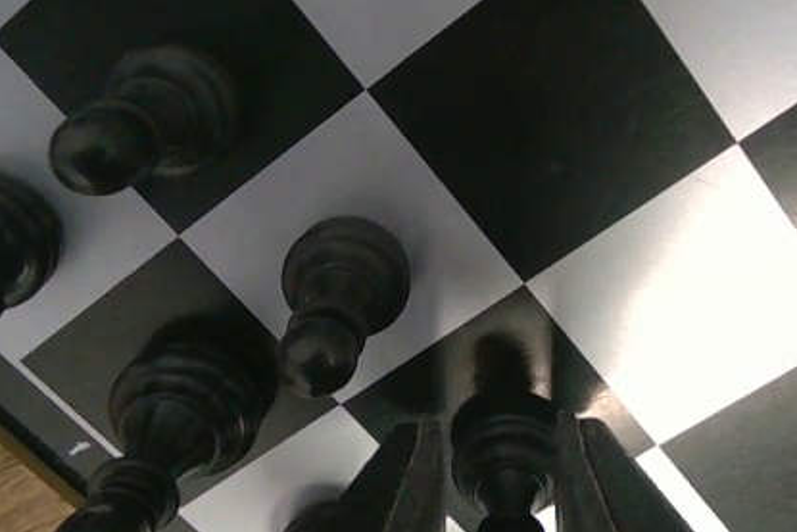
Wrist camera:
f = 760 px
What's the horizontal offset of the black-and-white checked chessboard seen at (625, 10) from the tool tip in this view (m)?
right by 0.014 meters
What movement along the gripper's own three axes takes its tips to the tiny black pawn seen at (346, 267)?
A: left by 0.018 meters, then down by 0.026 meters, then forward by 0.005 meters
B: left by 0.018 meters, then up by 0.026 meters, then forward by 0.005 meters
B: left by 0.018 meters, then up by 0.026 meters, then forward by 0.005 meters
Wrist camera view: which way, up or down, to aim the gripper at the black-and-white checked chessboard?
A: up
B: down
A: up
How far does the arm still need to advance before the fingertips are even with the black-and-white checked chessboard (m)?
0.014 meters
